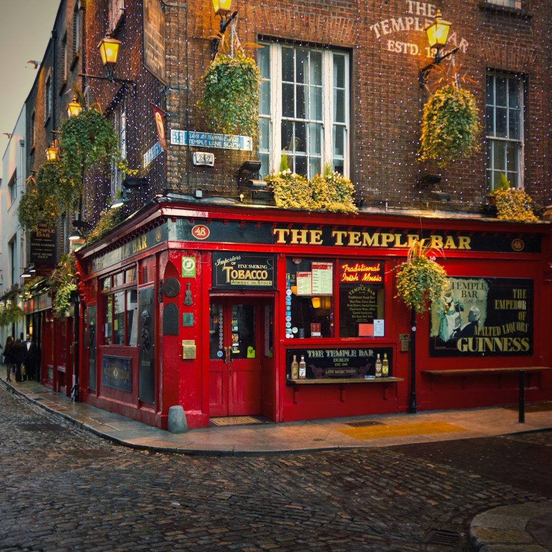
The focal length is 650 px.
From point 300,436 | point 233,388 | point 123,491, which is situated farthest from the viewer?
point 233,388

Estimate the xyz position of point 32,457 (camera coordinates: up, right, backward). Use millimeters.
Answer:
(-2742, -3676, -9867)

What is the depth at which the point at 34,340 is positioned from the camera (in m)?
29.0

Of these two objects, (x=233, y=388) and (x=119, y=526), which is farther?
(x=233, y=388)

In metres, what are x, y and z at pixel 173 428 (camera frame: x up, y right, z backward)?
(-2.67, -1.79, -11.41)

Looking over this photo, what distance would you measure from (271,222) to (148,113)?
11.6 feet

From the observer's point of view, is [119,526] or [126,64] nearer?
[119,526]

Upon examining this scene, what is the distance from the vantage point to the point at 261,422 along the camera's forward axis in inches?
489

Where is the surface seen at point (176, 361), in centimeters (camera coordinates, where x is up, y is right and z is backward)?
(-156, -180, -1187)

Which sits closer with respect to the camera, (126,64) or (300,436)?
(300,436)

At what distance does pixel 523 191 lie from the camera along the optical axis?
48.2 feet

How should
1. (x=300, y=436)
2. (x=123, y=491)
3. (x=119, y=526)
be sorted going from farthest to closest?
(x=300, y=436) > (x=123, y=491) > (x=119, y=526)

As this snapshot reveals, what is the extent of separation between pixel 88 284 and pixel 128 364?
5.10m

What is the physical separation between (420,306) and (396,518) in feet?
22.5

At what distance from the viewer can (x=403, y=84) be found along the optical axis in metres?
13.8

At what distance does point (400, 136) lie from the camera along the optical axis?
13.8 metres

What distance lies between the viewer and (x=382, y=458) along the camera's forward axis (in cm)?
941

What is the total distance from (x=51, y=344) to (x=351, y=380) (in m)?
15.4

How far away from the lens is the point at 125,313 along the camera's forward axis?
49.4ft

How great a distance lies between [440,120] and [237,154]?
4.25 metres

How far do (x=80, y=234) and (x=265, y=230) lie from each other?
29.5 ft

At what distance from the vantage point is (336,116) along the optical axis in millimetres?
13609

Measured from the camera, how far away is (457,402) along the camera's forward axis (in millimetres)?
13859
